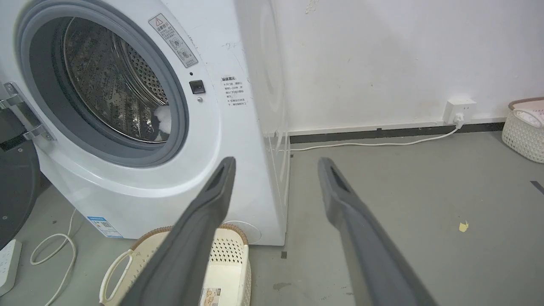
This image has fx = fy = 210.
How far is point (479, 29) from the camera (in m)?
0.656
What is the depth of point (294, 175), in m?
0.829
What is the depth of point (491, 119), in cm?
80.9
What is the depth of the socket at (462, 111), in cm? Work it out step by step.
Real span ≈ 10.9 cm
Endpoints: (444, 111), (474, 111)
Span in the image = 474 - 444 = 30 px
Distance from the camera = focal length × real span / span in the image = 210 × 10.9 / 30 = 76.3 cm
